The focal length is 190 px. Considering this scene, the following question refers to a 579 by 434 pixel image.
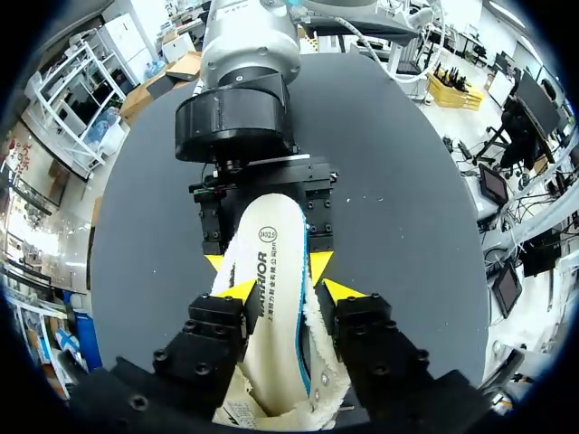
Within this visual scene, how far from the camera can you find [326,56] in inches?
13.81

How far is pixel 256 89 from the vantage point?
7.9cm

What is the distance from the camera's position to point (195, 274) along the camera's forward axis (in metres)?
0.191

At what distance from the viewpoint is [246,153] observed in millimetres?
106

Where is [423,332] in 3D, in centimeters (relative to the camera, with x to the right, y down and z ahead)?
(14.3, 13.0, 13.8)

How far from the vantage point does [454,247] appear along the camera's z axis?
166 millimetres

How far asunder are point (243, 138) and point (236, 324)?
8.5cm

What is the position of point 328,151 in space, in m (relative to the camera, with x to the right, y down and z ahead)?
(0.047, -0.077, 0.232)

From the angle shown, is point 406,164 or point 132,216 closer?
point 406,164

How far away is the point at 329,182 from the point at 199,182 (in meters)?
0.185

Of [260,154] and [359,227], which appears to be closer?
[260,154]

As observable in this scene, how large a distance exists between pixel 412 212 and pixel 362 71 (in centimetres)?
32.5

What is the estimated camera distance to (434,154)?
215mm

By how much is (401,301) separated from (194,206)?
10.50 inches

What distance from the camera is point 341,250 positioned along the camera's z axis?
0.185 m

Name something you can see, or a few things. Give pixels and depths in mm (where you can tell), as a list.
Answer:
- table (407, 181): 204 mm
- insole (271, 343)

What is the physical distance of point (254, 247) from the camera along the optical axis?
0.143 metres
